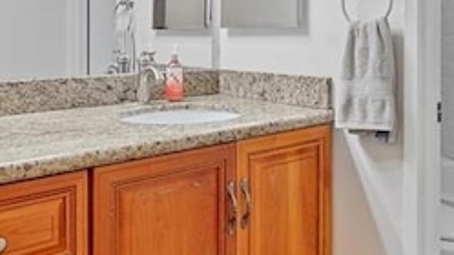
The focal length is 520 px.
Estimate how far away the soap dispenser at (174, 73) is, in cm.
192.0
